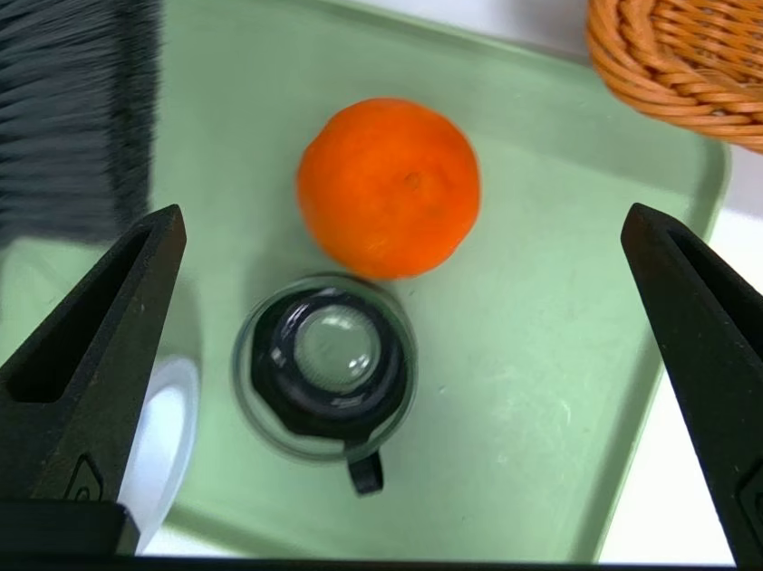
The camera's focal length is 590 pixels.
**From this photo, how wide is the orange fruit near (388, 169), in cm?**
6.7 cm, roughly.

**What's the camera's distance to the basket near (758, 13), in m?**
Estimated at 0.251 m.

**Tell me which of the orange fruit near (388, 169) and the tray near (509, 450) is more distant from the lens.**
The tray is deeper.

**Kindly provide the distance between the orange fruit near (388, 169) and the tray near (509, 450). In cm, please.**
Close to 15.5 cm.

